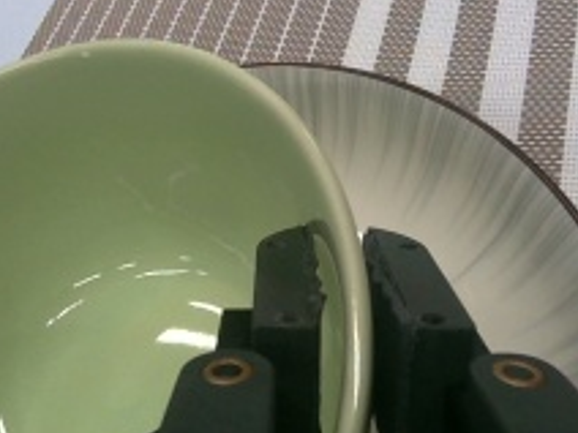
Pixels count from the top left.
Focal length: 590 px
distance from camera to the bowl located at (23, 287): 13.7 centimetres
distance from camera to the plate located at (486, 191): 12.8 centimetres
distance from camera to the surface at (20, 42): 27.0 centimetres
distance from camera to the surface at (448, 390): 6.8 centimetres
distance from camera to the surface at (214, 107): 10.0 centimetres
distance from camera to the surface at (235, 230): 13.7 centimetres
